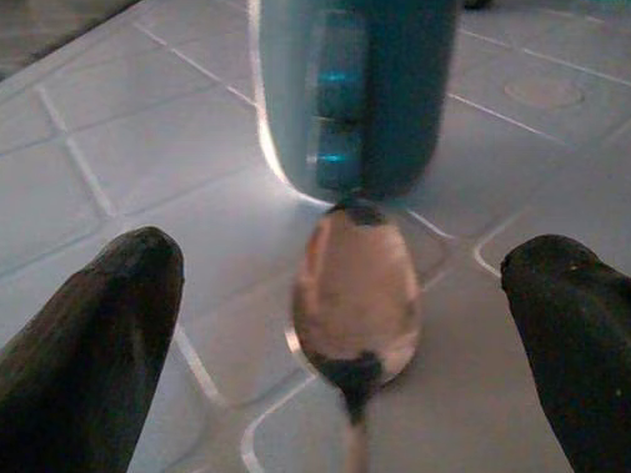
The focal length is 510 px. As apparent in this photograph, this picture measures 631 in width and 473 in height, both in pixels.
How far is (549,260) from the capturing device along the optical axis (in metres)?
0.090

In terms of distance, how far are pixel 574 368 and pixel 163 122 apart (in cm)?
26.7

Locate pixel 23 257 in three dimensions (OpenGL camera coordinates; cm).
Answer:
(-11.6, -0.8, -19.9)

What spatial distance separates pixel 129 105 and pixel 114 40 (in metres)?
0.145

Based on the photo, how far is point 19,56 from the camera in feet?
1.345

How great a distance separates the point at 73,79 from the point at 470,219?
29.5 cm

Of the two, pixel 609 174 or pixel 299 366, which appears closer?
pixel 299 366

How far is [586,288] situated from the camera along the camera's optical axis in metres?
0.077

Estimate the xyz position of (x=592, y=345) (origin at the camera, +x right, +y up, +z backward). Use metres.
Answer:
(0.039, -0.015, -0.072)

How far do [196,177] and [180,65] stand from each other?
0.517 ft

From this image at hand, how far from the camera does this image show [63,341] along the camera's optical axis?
6.3cm

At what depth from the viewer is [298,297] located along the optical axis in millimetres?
145

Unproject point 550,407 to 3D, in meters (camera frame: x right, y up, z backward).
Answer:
(0.039, -0.028, -0.085)

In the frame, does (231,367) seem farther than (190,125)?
No

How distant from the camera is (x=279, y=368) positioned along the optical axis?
0.485 feet

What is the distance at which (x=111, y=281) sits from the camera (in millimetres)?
74

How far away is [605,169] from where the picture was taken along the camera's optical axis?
24.1cm

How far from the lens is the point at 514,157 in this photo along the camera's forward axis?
0.251m

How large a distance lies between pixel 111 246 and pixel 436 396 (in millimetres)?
89

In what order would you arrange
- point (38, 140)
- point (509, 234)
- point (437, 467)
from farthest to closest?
point (38, 140) > point (509, 234) > point (437, 467)

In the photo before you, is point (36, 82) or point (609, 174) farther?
point (36, 82)

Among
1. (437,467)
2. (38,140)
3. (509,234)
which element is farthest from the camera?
(38,140)

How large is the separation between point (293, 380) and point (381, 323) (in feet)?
0.101
